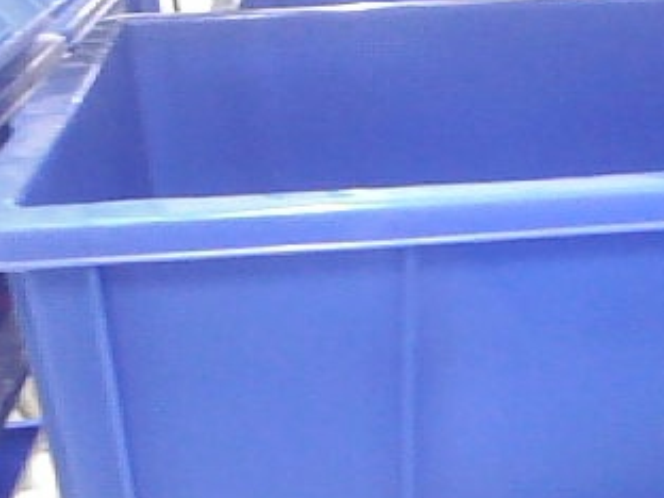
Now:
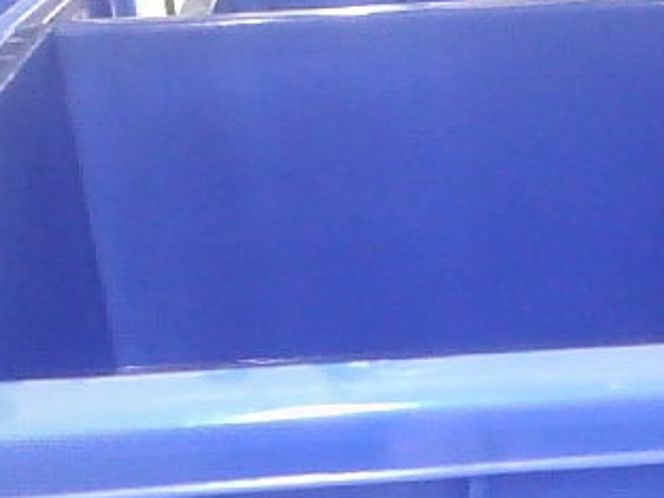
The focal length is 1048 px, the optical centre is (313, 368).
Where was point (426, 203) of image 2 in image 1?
[405, 154]
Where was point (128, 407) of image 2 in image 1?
[227, 207]
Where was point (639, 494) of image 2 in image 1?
[501, 266]
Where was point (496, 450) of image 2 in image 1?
[419, 230]
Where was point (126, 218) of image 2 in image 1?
[176, 165]
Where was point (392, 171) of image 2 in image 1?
[379, 129]
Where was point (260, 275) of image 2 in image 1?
hidden
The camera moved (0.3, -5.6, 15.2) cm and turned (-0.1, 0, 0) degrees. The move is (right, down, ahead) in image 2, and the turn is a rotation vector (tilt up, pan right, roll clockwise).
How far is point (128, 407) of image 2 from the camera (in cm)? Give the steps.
In image 1: (227, 207)
Lens distortion: small
With the camera's turn undone = (227, 207) rotated by (0.1, 0, 0) degrees = (227, 205)
Parallax in y = 205 - 407 = -202 px
Pixels from centre = 205 - 368 = -163 px
Depth = (focal length * move down - pixels from centre * move ahead) / parallax = (1048 * (-5.6) - (-163) * 15.2) / (-202) = (-5868.8 - (-2477.6)) / (-202) = -3391.2 / (-202) = 16.8 cm
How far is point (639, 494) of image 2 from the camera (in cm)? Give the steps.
In image 1: (501, 266)
Lens distortion: small
With the camera's turn undone = (501, 266) rotated by (0.1, 0, 0) degrees = (501, 264)
Parallax in y = 264 - 494 = -230 px
Pixels from centre = 264 - 368 = -104 px
Depth = (focal length * move down - pixels from centre * move ahead) / parallax = (1048 * (-5.6) - (-104) * 15.2) / (-230) = (-5868.8 - (-1580.8)) / (-230) = -4288 / (-230) = 18.6 cm
